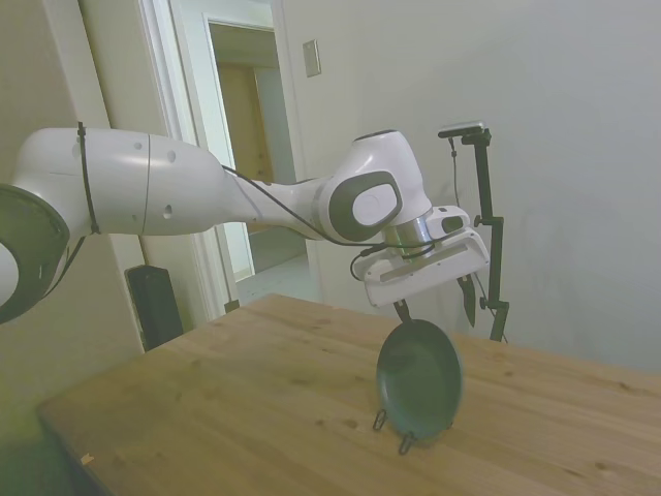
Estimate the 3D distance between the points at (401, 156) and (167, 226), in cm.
31.5
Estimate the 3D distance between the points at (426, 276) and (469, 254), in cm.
7.3
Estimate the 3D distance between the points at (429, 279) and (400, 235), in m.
0.096
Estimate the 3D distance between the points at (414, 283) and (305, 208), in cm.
20.9
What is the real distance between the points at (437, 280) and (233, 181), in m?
0.339
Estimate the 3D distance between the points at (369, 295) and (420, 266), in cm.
9.2
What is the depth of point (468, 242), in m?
0.612
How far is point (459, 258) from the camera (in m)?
0.620
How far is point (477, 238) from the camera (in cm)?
60.4
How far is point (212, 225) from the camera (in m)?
0.472
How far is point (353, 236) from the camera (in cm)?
53.0
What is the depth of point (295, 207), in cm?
60.5
